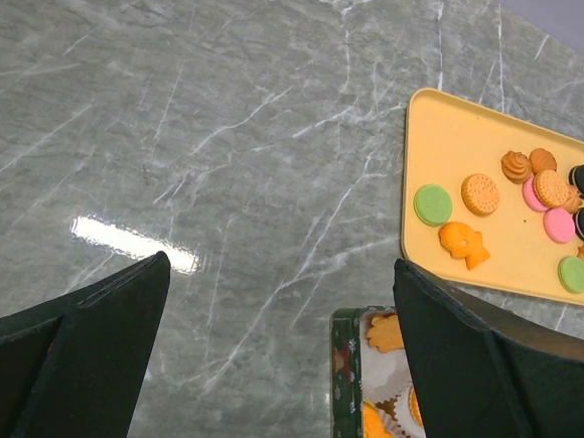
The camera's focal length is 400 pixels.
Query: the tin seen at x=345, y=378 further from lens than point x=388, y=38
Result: no
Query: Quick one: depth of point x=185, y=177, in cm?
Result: roughly 35.4 centimetres
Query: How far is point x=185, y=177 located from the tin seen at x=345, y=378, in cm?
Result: roughly 22.1 centimetres
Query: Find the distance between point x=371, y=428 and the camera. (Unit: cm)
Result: roughly 32.8 centimetres
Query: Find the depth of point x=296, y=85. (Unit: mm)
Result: roughly 414 millimetres
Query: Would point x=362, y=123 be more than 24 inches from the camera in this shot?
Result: no
